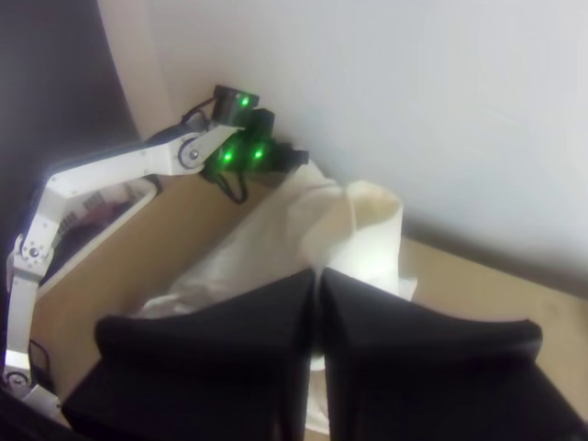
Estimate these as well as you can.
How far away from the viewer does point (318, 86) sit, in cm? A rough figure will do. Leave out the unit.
61
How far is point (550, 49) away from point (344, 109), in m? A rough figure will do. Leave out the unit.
0.42
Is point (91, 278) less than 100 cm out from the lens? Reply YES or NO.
YES
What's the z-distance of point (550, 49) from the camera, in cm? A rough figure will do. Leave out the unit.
28
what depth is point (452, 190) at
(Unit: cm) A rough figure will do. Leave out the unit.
56
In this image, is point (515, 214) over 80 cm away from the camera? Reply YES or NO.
NO
